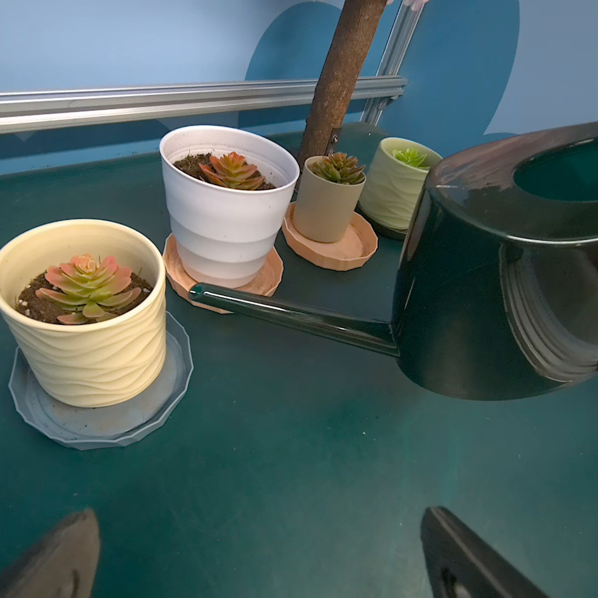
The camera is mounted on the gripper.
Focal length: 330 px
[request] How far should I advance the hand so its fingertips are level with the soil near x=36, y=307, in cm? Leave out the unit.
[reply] 14.2
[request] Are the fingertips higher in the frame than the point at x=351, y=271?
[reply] No
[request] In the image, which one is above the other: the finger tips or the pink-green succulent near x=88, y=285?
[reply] The pink-green succulent near x=88, y=285
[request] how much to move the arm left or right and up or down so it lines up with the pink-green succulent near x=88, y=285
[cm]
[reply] left: 11.9, up: 0.3
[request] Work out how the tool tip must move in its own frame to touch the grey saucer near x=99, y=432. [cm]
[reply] left: 12.0, down: 9.5, forward: 12.4
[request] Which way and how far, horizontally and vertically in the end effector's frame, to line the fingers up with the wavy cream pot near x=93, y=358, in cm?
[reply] left: 10.8, down: 3.0
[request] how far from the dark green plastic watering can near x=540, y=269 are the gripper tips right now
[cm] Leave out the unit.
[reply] 15.9
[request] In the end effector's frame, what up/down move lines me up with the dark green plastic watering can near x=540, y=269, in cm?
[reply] up: 3.7
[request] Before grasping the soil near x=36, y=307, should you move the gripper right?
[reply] No
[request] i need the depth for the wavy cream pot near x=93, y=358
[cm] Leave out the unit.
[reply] 21.4
